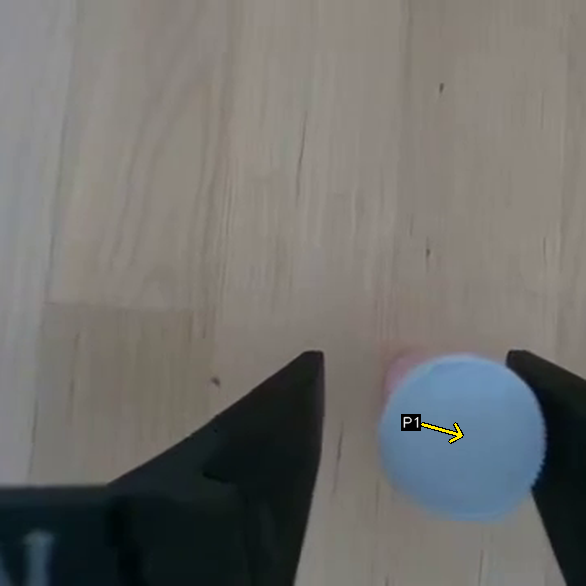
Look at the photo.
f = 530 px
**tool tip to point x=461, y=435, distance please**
2.6 centimetres

